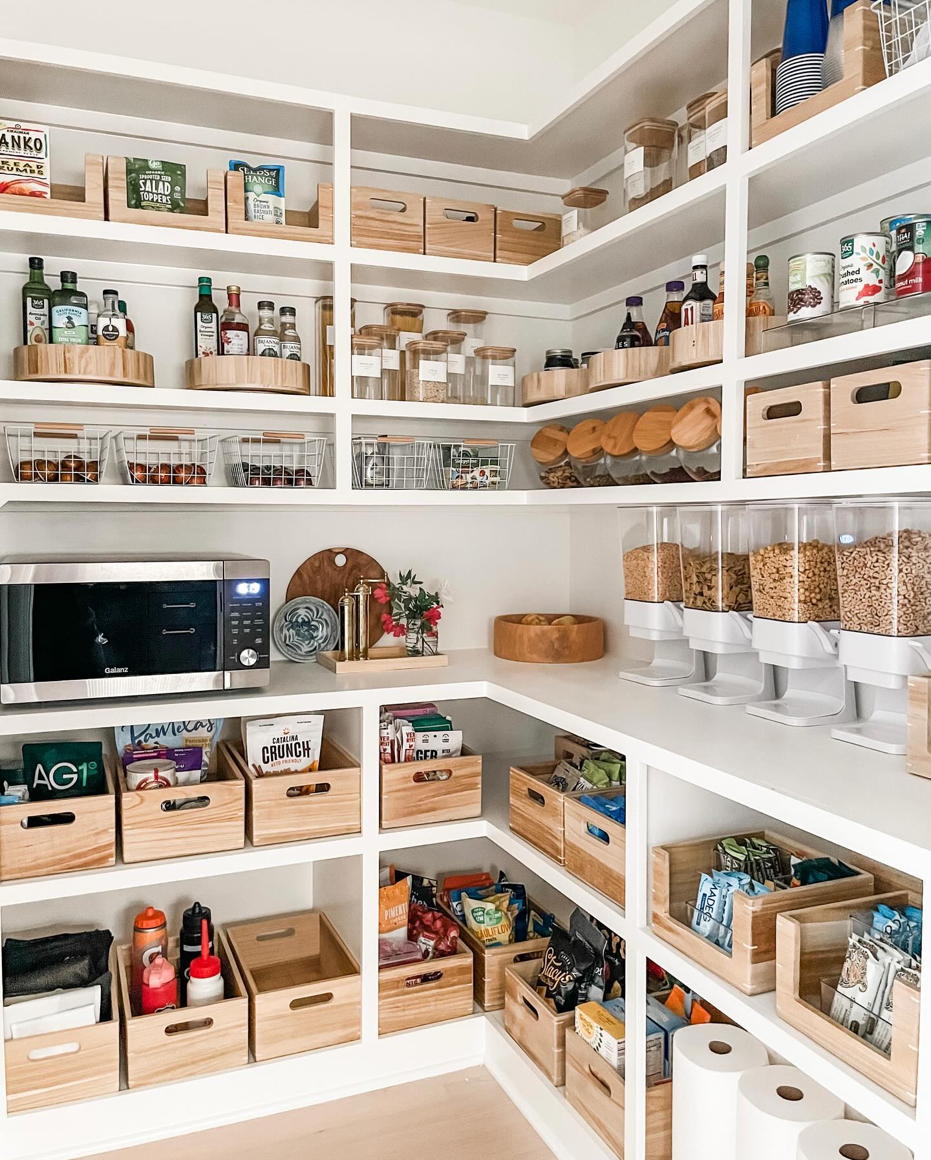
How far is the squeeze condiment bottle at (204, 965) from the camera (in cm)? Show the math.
Edge pixels: (204, 918), (204, 1005)
True size ~ 20.0 cm
Size in pixels = 1005 - 918 = 87 px
Focal length ~ 960 px
Distance from the camera = focal length * true size / size in pixels = 960 * 20.0 / 87 = 220.7 cm
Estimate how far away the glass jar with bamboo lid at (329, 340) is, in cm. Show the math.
Edge pixels: (332, 296), (332, 396)
True size ~ 25.6 cm
Size in pixels = 396 - 296 = 100 px
Distance from the camera = focal length * true size / size in pixels = 960 * 25.6 / 100 = 245.8 cm
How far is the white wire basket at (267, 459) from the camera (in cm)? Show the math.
Edge pixels: (224, 458), (324, 458)
True size ~ 24.6 cm
Size in pixels = 324 - 224 = 100 px
Distance from the camera = focal length * true size / size in pixels = 960 * 24.6 / 100 = 236.2 cm
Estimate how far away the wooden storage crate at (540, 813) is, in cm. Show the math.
Edge pixels: (553, 761), (551, 859)
True size ~ 21.5 cm
Size in pixels = sqrt((553 - 551)**2 + (859 - 761)**2) = 98 px
Distance from the camera = focal length * true size / size in pixels = 960 * 21.5 / 98 = 210.6 cm
